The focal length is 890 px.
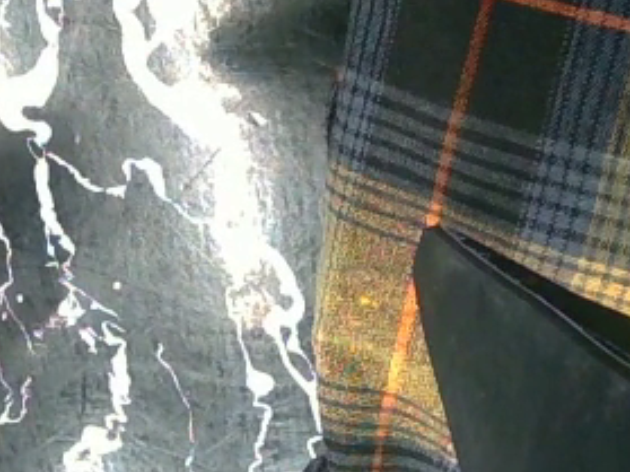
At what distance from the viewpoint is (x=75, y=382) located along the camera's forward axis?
0.24 meters

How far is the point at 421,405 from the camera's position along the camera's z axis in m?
0.19

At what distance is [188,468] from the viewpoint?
0.24m

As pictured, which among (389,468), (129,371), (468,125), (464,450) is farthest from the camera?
(129,371)

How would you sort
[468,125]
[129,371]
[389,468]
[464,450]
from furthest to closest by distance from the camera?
[129,371] > [389,468] > [468,125] > [464,450]

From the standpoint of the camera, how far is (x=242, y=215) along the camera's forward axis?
20.8 cm

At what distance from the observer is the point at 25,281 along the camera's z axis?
0.23 metres

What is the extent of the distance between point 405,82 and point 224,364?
99 millimetres

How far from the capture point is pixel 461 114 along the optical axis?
0.16 metres

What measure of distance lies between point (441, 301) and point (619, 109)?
4.4 cm

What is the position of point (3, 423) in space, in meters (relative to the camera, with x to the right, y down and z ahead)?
(-0.092, 0.056, 0.258)

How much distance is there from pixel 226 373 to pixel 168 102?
72 mm

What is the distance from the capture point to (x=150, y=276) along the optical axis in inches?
8.75

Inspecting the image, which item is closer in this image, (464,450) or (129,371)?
(464,450)

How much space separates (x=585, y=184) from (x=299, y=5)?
6.8 cm

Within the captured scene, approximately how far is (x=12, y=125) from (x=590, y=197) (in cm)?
13.6

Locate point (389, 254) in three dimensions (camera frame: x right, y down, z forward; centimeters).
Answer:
(1.3, 0.3, 17.0)

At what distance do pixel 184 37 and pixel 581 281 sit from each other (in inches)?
3.76

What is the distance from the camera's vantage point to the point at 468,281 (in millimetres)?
130

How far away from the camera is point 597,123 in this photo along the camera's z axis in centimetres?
15.3

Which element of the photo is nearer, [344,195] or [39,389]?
[344,195]

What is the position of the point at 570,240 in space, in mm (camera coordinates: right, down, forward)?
(42, 0, 158)

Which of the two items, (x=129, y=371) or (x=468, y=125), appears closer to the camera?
(x=468, y=125)
